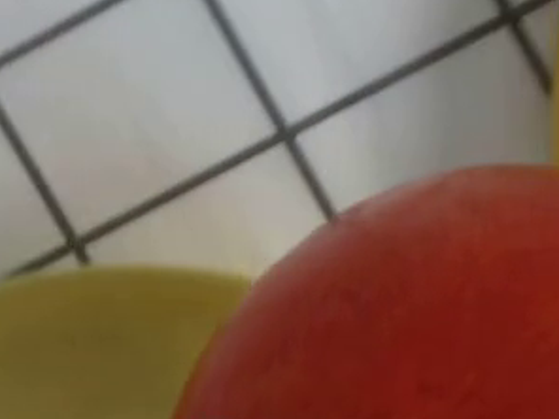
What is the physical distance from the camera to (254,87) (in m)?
0.23

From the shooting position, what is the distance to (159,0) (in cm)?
22.5

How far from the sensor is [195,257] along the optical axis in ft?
0.75

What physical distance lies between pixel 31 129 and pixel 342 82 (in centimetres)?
6.2

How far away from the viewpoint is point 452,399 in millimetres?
94

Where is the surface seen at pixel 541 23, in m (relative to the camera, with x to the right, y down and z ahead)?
(0.048, -0.035, 0.224)

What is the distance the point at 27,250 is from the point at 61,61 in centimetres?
3.9

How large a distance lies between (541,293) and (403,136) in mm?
130

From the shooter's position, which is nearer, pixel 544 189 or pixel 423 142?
pixel 544 189

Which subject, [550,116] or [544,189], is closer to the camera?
[544,189]

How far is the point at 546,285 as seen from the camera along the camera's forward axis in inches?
3.88

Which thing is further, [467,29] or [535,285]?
[467,29]

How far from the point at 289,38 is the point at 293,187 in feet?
0.10

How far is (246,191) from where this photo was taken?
0.743ft

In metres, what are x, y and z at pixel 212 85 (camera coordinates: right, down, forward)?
(-0.013, -0.024, 0.225)

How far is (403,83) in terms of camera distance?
0.739ft

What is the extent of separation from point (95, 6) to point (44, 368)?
73 mm

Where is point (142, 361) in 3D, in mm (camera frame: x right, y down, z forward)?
(-27, 30, 224)

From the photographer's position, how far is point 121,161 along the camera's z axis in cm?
22.6

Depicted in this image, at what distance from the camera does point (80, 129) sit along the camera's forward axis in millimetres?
226

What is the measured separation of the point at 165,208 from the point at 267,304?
116mm
